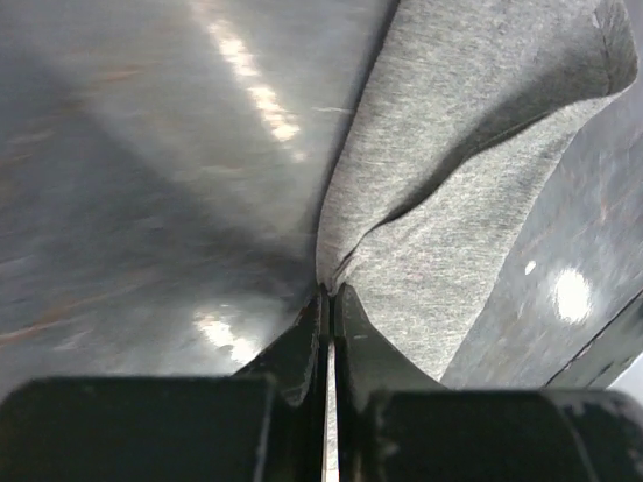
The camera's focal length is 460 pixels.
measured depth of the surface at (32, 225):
95 mm.
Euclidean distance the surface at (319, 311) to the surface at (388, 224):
39 mm.
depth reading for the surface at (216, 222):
117 mm.
